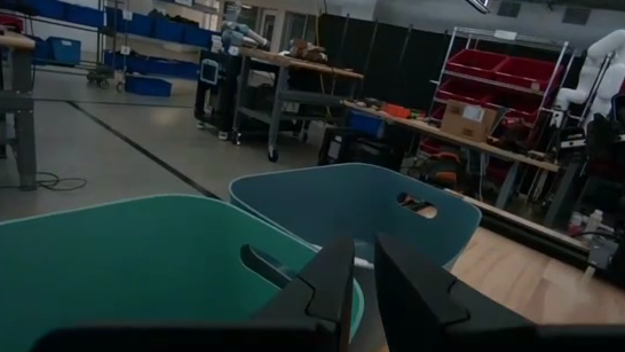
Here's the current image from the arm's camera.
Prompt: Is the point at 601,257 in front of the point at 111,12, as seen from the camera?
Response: Yep.

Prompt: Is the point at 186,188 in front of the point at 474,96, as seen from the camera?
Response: Yep.

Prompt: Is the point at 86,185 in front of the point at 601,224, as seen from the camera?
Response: Nope.

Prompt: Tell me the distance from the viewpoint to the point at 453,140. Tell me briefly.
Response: Estimated at 2.8m.

